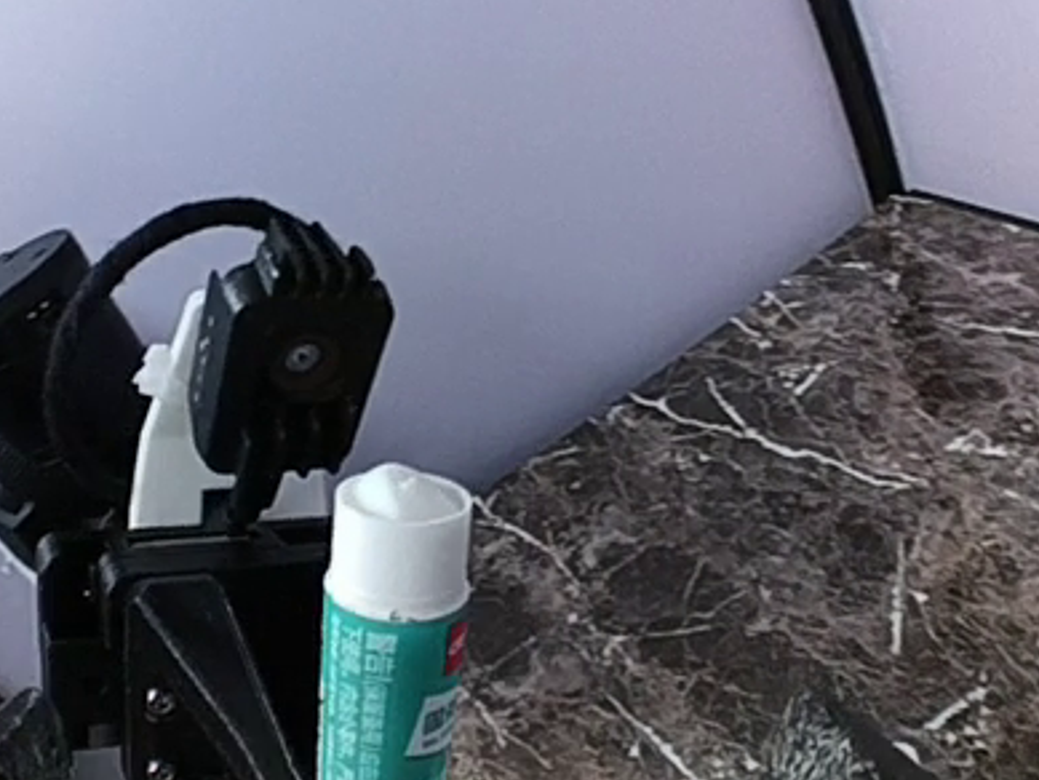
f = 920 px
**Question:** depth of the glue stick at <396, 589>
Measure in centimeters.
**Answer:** 13.1 centimeters or so.

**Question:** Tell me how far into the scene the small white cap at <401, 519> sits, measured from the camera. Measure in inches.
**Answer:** Maybe 5.2 inches.

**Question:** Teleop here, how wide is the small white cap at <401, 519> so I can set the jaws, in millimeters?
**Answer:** I'd estimate 21 millimeters.

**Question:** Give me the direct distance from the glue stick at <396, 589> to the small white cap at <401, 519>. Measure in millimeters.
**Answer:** Close to 11 millimeters.

